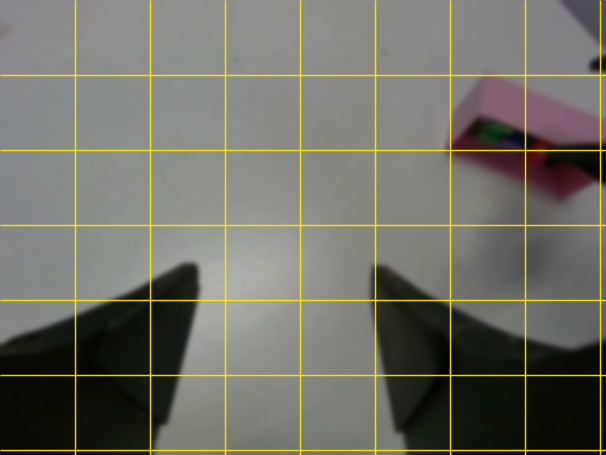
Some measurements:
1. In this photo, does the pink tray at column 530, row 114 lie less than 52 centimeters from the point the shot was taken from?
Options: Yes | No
Yes
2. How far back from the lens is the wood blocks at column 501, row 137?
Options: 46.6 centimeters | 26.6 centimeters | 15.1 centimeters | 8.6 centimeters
46.6 centimeters
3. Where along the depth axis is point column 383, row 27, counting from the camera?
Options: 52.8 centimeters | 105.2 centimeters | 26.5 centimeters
52.8 centimeters
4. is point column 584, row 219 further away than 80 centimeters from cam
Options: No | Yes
No
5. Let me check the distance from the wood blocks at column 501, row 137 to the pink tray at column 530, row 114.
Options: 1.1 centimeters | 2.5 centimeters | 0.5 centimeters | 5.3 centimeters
5.3 centimeters
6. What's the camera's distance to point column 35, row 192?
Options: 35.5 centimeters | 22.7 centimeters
35.5 centimeters
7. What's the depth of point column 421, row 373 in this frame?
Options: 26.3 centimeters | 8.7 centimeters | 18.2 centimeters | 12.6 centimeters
8.7 centimeters
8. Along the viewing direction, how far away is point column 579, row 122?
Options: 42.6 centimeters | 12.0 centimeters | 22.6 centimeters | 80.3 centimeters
42.6 centimeters
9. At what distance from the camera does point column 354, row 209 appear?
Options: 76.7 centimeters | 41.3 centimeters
41.3 centimeters
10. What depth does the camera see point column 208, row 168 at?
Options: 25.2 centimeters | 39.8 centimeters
39.8 centimeters
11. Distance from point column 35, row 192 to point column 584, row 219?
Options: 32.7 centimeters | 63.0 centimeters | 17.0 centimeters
63.0 centimeters
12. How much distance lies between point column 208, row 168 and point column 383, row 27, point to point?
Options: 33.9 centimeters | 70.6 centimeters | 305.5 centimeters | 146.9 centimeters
33.9 centimeters
